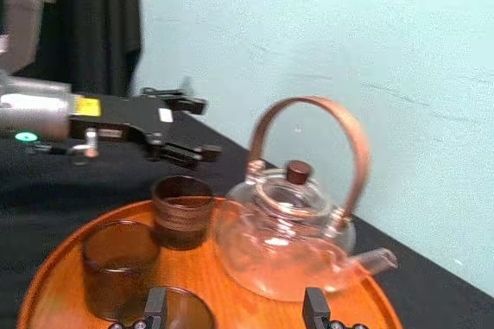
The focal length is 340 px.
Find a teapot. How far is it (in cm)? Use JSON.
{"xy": [284, 238], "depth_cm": 30.6}
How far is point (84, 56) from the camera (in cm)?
90.0
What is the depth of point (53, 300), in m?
0.291
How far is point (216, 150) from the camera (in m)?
0.356
